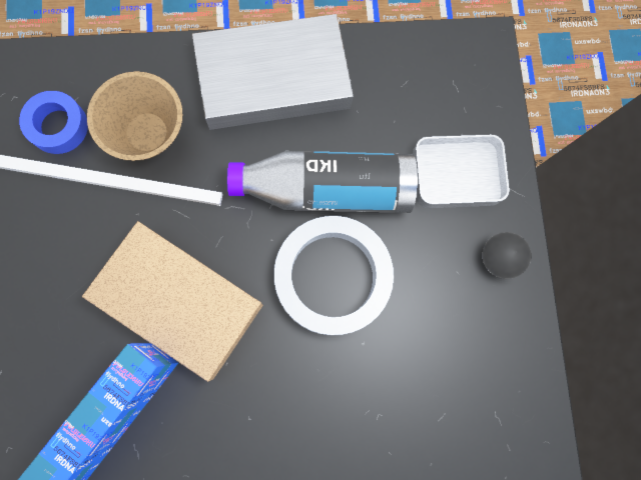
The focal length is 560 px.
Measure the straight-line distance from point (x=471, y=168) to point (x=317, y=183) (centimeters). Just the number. 16.3
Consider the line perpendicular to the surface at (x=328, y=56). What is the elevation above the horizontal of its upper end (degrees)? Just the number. 90
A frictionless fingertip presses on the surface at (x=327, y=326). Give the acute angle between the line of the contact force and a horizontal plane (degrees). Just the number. 90
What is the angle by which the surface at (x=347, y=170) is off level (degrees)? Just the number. 6
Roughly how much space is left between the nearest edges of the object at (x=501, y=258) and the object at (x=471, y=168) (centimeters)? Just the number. 3.0
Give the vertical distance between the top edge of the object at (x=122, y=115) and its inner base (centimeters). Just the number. 4.1
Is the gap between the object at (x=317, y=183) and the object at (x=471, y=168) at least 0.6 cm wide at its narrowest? Yes
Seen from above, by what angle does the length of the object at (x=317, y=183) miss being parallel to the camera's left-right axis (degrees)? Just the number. 1
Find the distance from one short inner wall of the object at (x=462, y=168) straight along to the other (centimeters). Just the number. 8.1
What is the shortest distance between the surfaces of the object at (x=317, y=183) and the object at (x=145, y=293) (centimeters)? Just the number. 6.4
